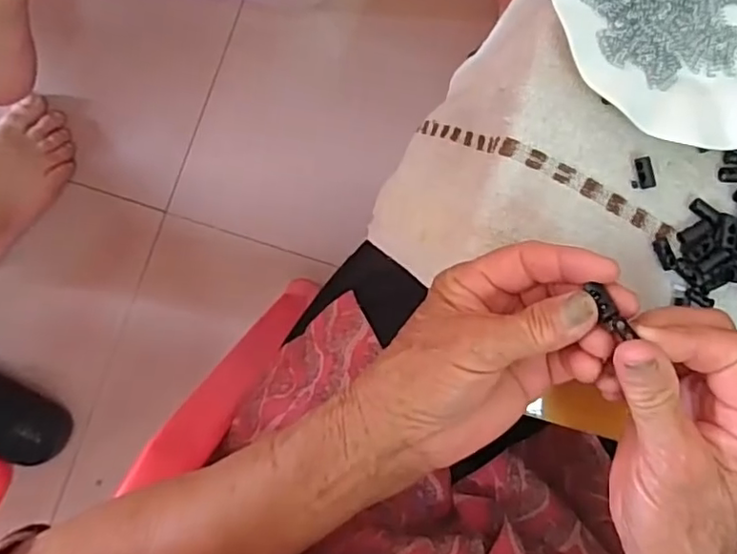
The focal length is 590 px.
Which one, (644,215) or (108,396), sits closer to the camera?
(644,215)

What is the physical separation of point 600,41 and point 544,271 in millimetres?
134

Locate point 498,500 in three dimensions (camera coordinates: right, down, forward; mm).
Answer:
(88, 144, 396)

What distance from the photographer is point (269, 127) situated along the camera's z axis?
0.83m

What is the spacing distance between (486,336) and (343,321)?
172mm

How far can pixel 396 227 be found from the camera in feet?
1.39

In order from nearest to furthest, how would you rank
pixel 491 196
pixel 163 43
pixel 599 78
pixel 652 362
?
pixel 652 362 < pixel 599 78 < pixel 491 196 < pixel 163 43

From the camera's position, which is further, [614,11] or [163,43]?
[163,43]

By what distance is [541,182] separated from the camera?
0.32m

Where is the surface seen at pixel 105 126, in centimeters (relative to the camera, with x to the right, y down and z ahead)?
(-33.2, -20.1, 81.1)

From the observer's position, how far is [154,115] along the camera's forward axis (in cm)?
81.1

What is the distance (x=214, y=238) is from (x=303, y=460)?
600 mm

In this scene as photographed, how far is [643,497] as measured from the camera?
248mm

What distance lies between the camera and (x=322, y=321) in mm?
430

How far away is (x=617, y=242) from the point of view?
0.32 m

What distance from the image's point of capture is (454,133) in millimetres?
402

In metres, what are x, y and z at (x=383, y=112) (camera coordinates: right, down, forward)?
(0.025, -0.240, 0.834)

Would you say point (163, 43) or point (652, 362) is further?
point (163, 43)

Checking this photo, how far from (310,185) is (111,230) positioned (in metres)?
0.26

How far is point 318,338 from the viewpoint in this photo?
42.8 cm

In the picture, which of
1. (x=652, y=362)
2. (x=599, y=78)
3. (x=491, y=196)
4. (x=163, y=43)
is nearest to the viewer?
(x=652, y=362)

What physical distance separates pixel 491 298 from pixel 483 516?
16.0cm

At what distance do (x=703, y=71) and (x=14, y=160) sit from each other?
0.78 m
